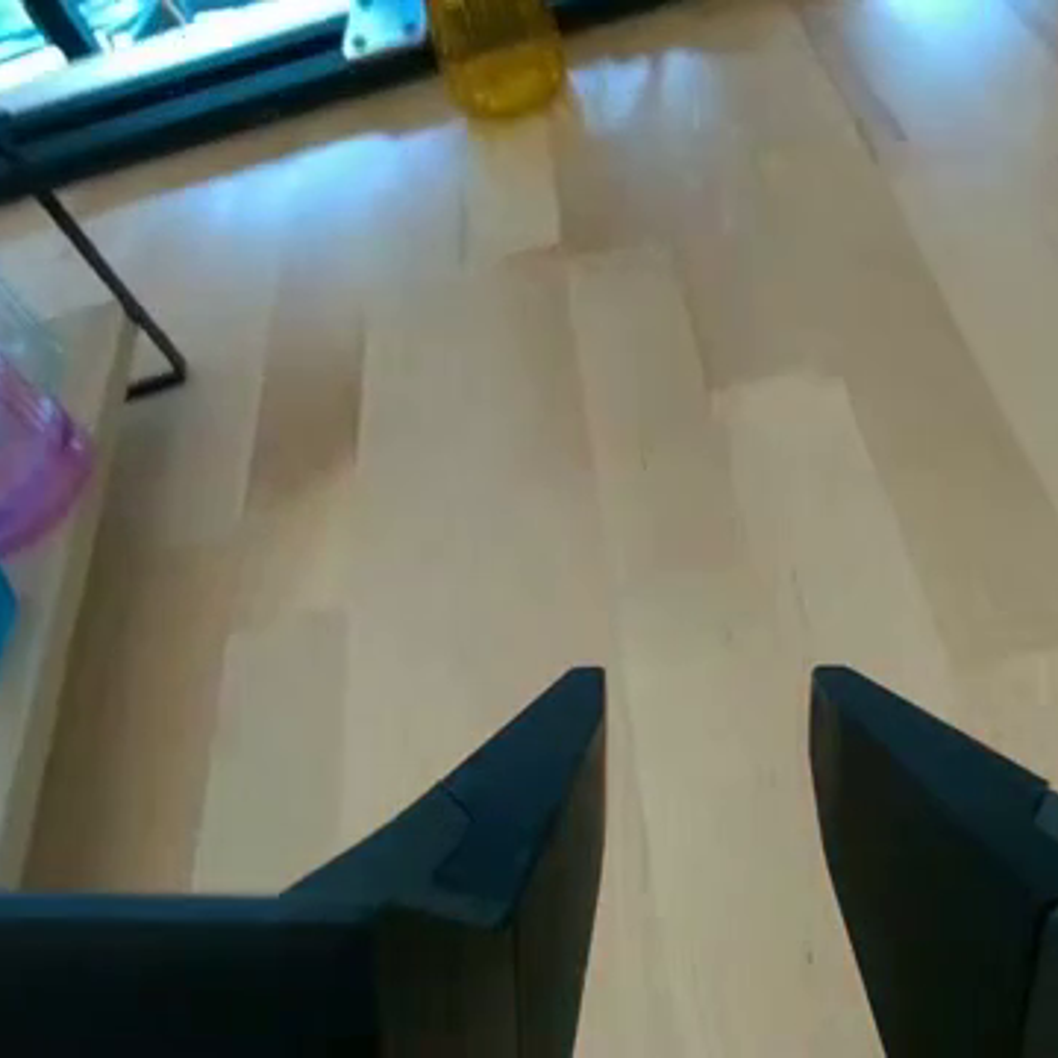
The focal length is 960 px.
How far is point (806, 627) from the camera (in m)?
0.290
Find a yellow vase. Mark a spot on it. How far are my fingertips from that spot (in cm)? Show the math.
Where the fingertips would meet: pixel (705, 705), depth ≈ 11.0 cm
Yellow vase: pixel (512, 74), depth ≈ 49.4 cm
Ahead = object depth - fingertip depth = 49.4 - 11.0 = 38.4 cm
Right of the fingertips ≈ -6.4 cm
Down from the fingertips ≈ -26.1 cm
Total distance = √(ahead² + right² + down²) = √(38.4² + (-6.4)² + (-26.1)²) = 46.9 cm
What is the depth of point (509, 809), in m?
0.070
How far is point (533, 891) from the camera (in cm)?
6.1
